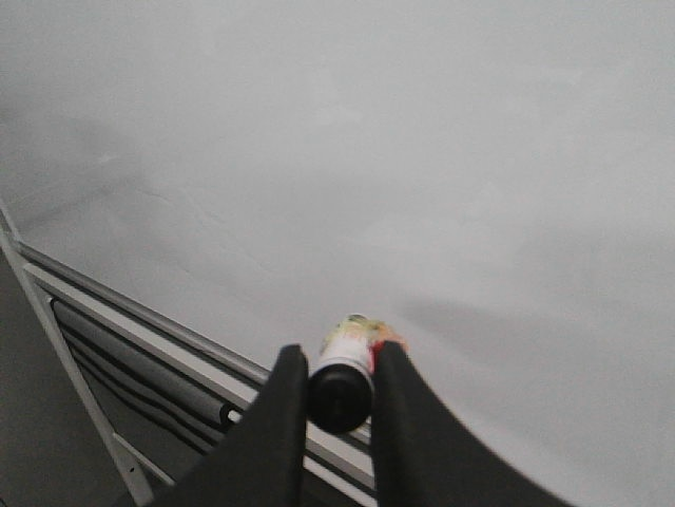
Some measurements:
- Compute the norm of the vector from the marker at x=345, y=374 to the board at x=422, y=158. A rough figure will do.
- 153 millimetres
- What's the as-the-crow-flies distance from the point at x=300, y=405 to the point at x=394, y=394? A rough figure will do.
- 16 millimetres
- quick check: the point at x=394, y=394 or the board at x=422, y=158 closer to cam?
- The point at x=394, y=394
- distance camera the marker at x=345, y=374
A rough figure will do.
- 104 millimetres
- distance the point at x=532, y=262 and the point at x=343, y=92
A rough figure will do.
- 117 millimetres
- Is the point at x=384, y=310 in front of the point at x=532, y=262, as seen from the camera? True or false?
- False
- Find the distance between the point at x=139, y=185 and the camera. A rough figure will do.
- 418 millimetres
